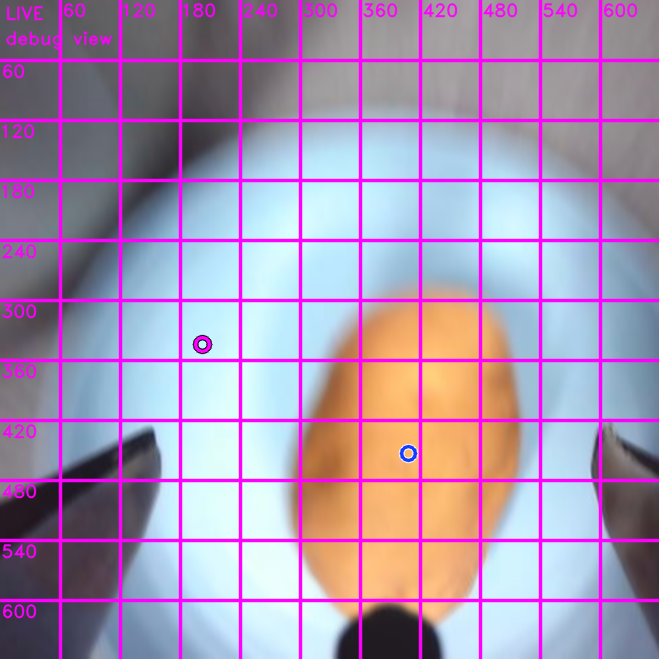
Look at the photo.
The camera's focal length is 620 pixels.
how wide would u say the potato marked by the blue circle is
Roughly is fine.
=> Roughly 6 centimetres.
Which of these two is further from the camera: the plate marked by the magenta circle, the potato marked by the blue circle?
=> The plate.
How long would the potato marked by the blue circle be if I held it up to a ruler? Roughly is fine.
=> Roughly 9 centimetres.
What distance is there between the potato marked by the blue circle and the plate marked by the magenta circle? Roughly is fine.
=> Roughly 10 centimetres.
